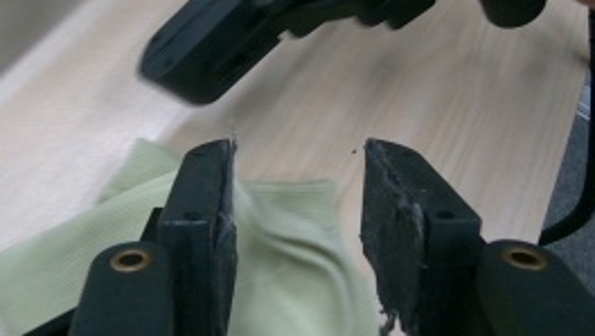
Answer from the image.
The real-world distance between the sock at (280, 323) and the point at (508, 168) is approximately 11.7 centimetres.
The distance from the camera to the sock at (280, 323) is 16.4 centimetres.
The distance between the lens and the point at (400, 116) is 21.1 centimetres.
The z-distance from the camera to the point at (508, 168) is 21.2 centimetres.
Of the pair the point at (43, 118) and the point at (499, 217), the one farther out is the point at (499, 217).
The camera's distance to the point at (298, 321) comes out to 16.6 centimetres.
